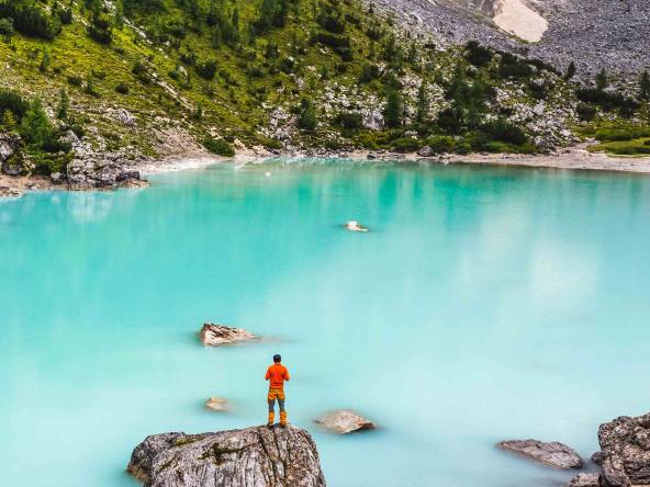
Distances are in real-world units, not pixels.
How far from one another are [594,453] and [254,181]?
6034cm

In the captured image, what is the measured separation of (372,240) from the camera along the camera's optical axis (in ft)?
168

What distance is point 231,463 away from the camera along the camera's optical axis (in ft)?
47.4

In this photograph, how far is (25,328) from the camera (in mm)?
29998

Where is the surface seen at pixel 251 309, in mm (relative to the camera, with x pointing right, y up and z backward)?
(-3346, -3010, -33648)

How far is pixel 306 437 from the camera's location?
15.6 meters

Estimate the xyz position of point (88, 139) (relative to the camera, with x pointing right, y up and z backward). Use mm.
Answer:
(-24929, 10916, -77139)

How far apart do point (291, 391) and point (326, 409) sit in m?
1.79

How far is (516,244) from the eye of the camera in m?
51.2

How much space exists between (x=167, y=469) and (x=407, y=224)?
45.1 m

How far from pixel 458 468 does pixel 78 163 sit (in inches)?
2349

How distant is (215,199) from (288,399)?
144 ft

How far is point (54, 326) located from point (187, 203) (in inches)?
1299

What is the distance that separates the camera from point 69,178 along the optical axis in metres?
70.1

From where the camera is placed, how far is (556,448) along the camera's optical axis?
20.7 metres

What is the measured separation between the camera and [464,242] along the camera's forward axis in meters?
51.6

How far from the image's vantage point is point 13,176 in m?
68.8

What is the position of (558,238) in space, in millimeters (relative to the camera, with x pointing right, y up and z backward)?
(15648, 261, -53415)
